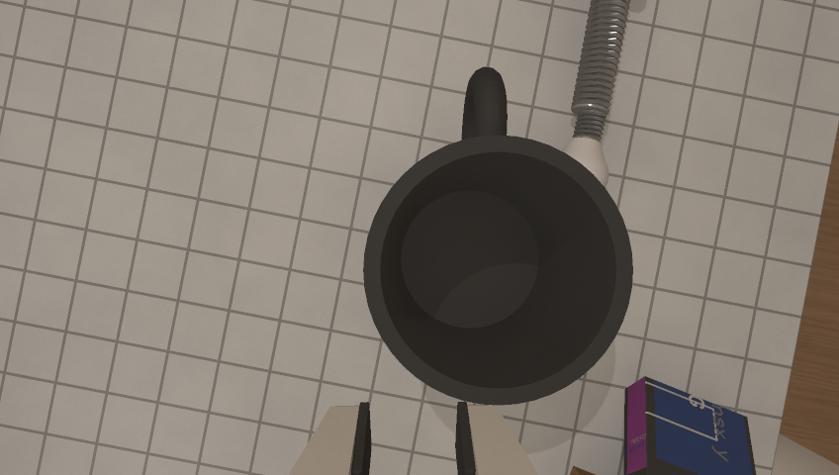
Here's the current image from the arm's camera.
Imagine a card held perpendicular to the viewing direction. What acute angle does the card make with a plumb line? 90 deg
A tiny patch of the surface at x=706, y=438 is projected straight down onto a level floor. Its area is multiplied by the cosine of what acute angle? 40 deg
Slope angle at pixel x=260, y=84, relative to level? 0 deg
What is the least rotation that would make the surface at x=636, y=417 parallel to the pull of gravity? 0 deg
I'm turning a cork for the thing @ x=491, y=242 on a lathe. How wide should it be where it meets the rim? 2.6 inches
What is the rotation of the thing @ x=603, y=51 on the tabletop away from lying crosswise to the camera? 79 deg
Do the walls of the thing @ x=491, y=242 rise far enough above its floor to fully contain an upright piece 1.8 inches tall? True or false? true
